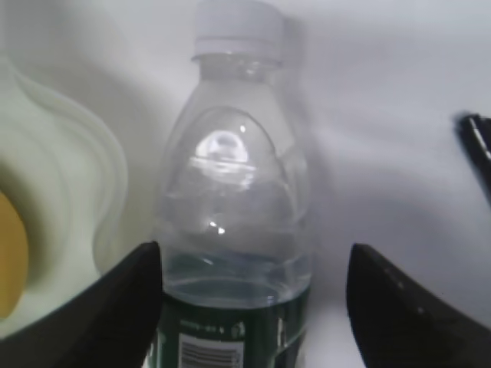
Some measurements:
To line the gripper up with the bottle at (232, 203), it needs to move 8 mm to the left.
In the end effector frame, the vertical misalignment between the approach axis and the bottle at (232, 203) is 8 mm up.
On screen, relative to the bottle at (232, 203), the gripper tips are lower.
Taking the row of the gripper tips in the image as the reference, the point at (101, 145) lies above it.
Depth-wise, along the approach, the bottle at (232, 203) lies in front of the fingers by 39 mm.
